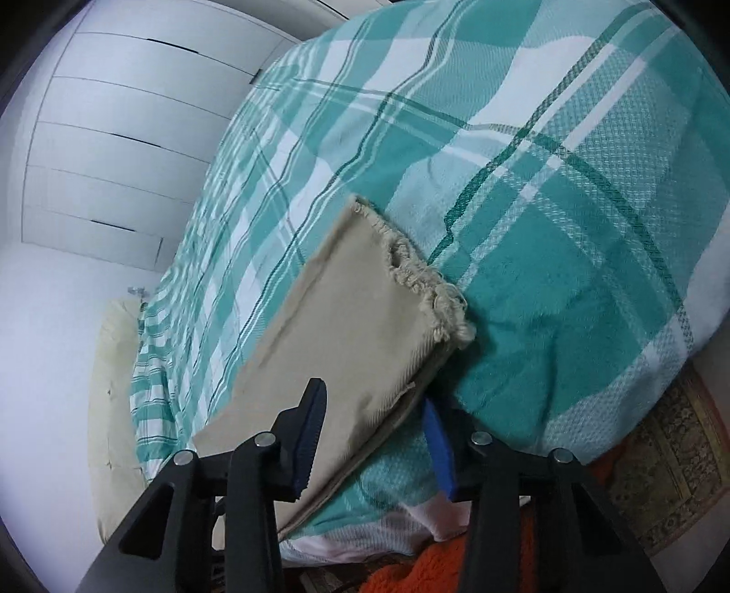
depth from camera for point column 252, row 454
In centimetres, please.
7.0 centimeters
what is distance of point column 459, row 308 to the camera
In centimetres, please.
11.0 centimeters
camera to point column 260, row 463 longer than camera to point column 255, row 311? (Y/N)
N
